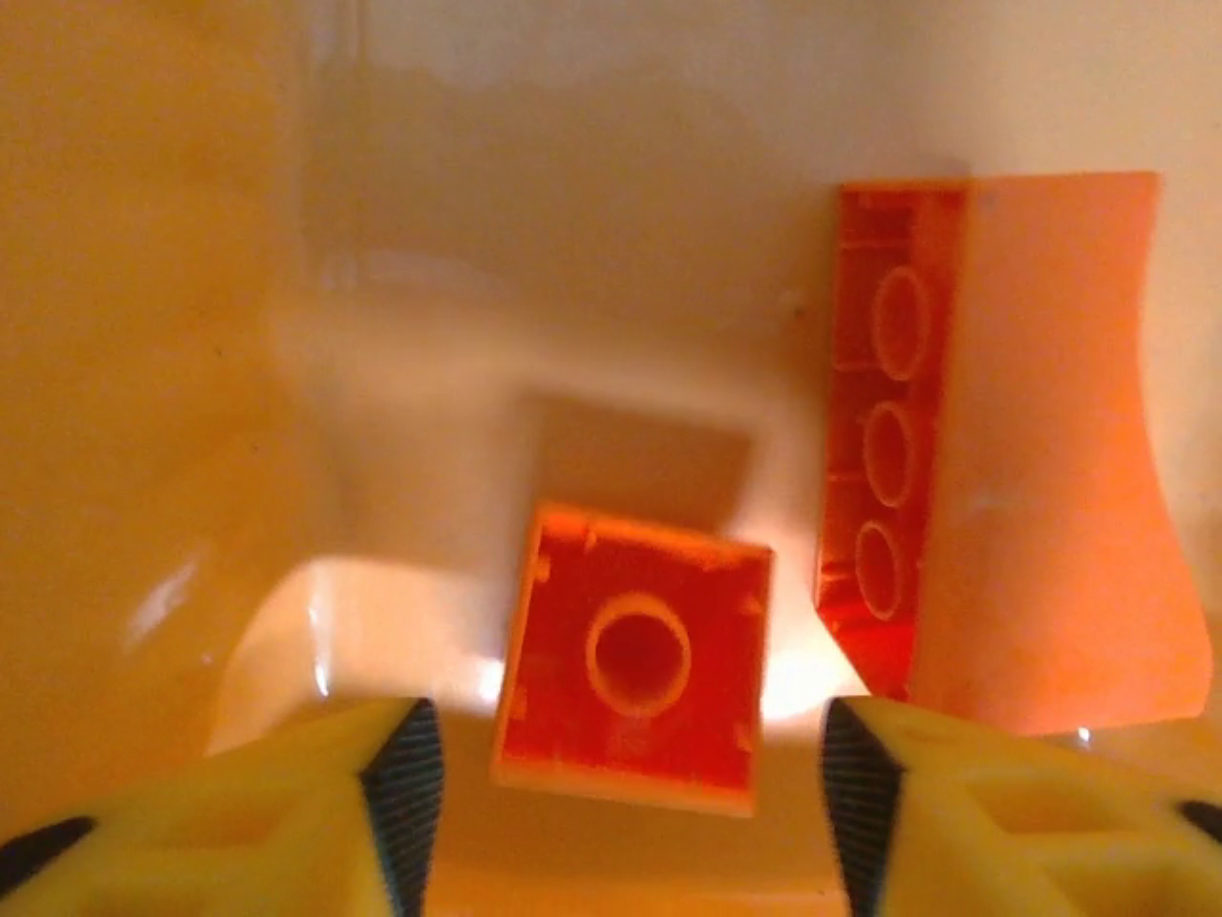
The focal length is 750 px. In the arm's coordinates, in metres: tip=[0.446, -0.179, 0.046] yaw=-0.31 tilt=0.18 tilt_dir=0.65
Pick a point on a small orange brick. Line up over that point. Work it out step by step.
Small orange brick: at (636, 660)
Where the gripper would land: (631, 732)
Offset right in the image ≈ 0.001 m
Offset up in the image ≈ 0.006 m
Image right, in the arm's axes = (cos(yaw), sin(yaw)) = (cos(-0.31), sin(-0.31)) = (0.952, -0.305)
Image up, in the arm's axes = (-sin(yaw), cos(yaw)) = (0.305, 0.952)
Move = offset right × image right + offset up × image up = 0.001 × (0.952, -0.305) + 0.006 × (0.305, 0.952) = (0.003, 0.005) m
Goal = tip + move = (0.446, -0.179) + (0.003, 0.005) = (0.449, -0.174) m
Distance to move = √(0.003² + 0.005²) = 0.006 m
Lined up to begin with (within 0.02 m)? 0.006 < 0.02, so yes
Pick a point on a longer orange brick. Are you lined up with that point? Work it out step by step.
Longer orange brick: at (993, 507)
Where the gripper would land: (631, 732)
Offset right in the image ≈ 0.038 m
Offset up in the image ≈ 0.032 m
Image right, in the arm's axes = (cos(yaw), sin(yaw)) = (cos(-0.31), sin(-0.31)) = (0.952, -0.305)
Image up, in the arm's axes = (-sin(yaw), cos(yaw)) = (0.305, 0.952)
Move = offset right × image right + offset up × image up = 0.038 × (0.952, -0.305) + 0.032 × (0.305, 0.952) = (0.046, 0.019) m
Goal = tip + move = (0.446, -0.179) + (0.046, 0.019) = (0.492, -0.160) m
Distance to move = √(0.046² + 0.019²) = 0.050 m
Lined up (within 0.02 m)? 0.050 ≥ 0.02, so no
